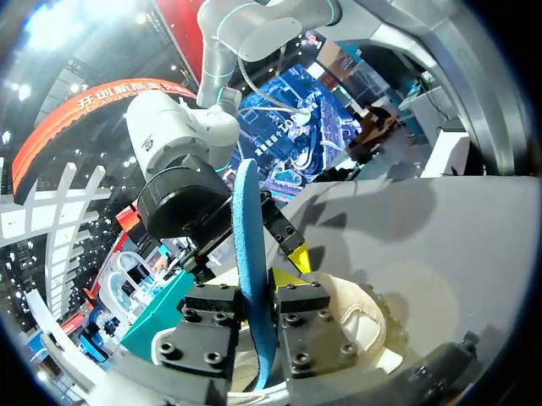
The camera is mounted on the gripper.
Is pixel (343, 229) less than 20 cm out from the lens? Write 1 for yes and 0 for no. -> 0
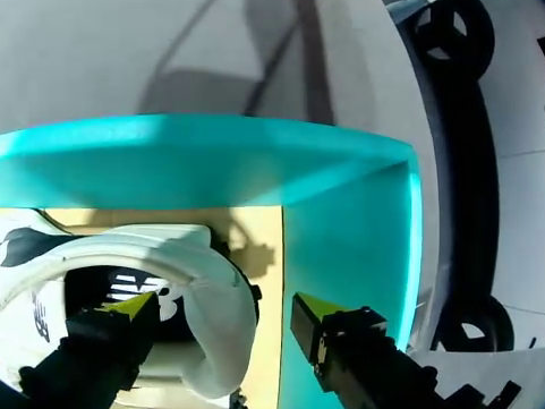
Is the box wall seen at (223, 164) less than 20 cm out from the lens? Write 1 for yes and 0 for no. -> 1
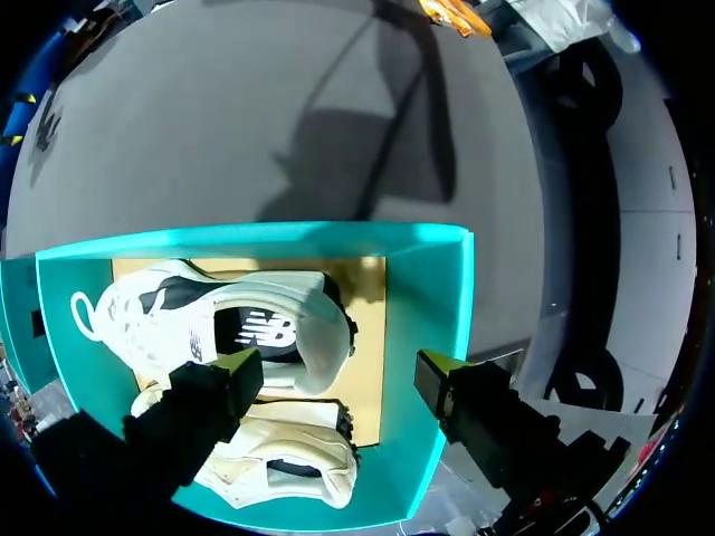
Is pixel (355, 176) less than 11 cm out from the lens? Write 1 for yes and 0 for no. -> 0
